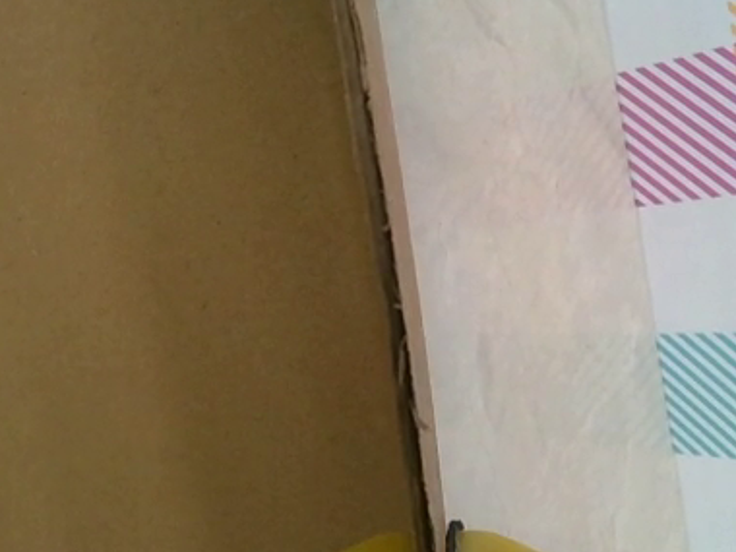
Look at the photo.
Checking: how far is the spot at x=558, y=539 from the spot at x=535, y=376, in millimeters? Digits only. 93
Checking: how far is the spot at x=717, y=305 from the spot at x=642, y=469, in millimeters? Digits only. 117
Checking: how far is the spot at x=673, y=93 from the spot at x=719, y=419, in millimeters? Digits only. 215
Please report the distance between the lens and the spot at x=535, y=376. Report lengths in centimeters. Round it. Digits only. 41
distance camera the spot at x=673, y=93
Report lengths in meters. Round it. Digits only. 0.46
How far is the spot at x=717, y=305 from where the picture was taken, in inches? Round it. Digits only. 18
